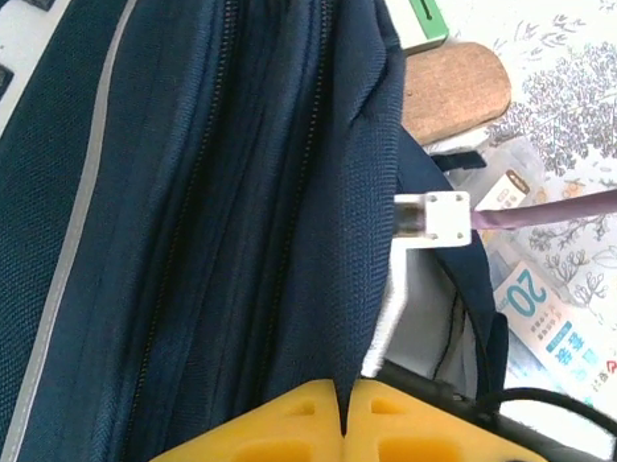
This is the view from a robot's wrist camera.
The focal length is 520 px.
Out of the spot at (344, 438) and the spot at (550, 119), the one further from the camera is the spot at (550, 119).
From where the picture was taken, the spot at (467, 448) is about 6.8 cm away.
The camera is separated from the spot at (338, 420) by 7.7 cm.
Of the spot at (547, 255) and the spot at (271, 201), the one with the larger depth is the spot at (547, 255).
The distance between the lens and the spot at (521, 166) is 38.4 cm.
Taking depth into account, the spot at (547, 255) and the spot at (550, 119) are 10.9 cm apart.
